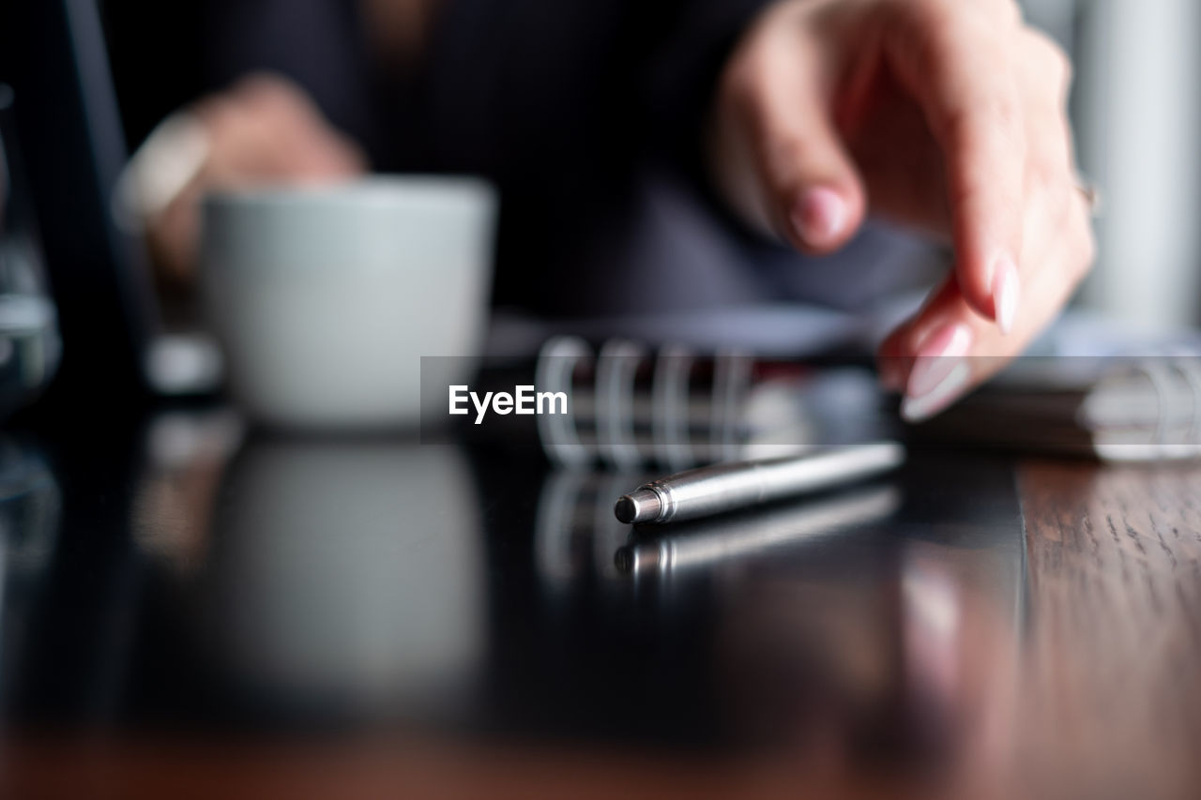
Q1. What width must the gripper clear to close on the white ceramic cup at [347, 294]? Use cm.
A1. 9 centimeters

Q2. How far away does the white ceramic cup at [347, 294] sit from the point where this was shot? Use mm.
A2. 469 millimeters

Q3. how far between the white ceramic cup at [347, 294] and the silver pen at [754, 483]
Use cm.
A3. 16 centimeters

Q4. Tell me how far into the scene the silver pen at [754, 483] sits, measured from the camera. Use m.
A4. 0.36 meters

